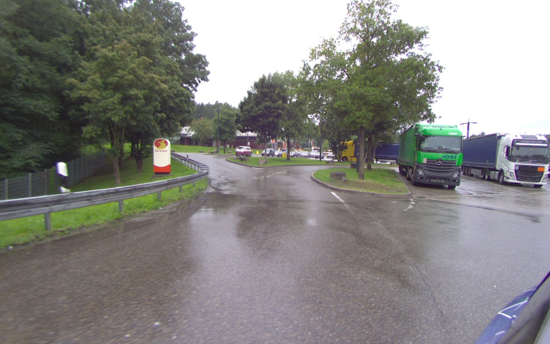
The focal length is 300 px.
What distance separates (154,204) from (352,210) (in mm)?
5880

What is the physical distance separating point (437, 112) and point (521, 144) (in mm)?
10475

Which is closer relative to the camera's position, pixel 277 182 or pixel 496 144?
pixel 277 182

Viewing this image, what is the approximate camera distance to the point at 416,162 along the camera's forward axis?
18.8 metres

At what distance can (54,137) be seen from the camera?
2215 cm

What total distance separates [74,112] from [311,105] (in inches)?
672

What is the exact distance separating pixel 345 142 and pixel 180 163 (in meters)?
35.2

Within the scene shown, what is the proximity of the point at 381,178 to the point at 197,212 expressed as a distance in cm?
1411

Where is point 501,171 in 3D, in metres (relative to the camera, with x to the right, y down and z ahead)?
(18.14, -0.05, 23.94)

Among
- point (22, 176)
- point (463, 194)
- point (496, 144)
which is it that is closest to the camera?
point (463, 194)

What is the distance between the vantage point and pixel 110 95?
1801 cm

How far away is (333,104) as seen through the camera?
51.3ft

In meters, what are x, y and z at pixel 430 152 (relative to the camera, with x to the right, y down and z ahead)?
(9.15, -1.09, 17.55)

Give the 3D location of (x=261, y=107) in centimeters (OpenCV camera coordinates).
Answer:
(-155, -705, 3361)

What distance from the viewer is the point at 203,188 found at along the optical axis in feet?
43.6

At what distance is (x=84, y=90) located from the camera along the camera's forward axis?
17.1m

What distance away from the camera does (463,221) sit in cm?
772

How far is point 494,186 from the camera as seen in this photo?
19.9 m

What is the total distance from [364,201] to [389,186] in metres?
4.90

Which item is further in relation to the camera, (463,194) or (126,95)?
(126,95)

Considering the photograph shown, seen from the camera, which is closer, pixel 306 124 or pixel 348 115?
pixel 348 115

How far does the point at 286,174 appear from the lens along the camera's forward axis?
2191cm

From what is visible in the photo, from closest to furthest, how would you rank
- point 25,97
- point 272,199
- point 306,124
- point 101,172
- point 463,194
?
point 272,199 < point 463,194 < point 25,97 < point 101,172 < point 306,124
